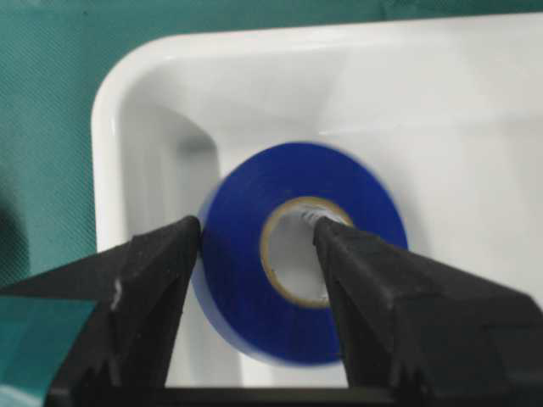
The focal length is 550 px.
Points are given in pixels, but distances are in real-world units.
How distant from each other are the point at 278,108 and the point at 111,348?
14.1 centimetres

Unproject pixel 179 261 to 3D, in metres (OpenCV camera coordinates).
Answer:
(-0.022, 0.013, 0.139)

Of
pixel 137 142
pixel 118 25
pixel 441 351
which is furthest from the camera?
pixel 118 25

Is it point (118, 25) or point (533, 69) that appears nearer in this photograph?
point (533, 69)

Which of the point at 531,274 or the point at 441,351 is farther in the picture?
the point at 531,274

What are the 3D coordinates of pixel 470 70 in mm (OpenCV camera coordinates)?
(76, -53, 208)

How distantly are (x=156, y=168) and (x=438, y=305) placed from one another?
138 mm

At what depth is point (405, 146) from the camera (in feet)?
0.746

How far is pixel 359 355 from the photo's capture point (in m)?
0.122

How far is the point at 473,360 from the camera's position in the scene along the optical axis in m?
0.078

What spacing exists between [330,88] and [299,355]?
0.098m

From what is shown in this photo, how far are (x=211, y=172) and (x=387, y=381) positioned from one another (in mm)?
126

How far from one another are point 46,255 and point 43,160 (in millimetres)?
38

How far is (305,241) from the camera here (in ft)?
0.686

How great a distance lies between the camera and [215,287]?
0.186 metres

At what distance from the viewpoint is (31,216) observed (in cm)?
21.0

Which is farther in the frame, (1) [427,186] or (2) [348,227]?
(1) [427,186]

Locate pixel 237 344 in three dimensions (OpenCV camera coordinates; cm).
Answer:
(-1.0, 4.6, 18.9)

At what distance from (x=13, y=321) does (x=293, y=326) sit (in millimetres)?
117

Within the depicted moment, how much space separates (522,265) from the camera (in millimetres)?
218

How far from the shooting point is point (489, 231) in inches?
8.69

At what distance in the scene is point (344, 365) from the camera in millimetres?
132

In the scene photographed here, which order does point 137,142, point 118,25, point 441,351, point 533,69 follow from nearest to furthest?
1. point 441,351
2. point 137,142
3. point 533,69
4. point 118,25
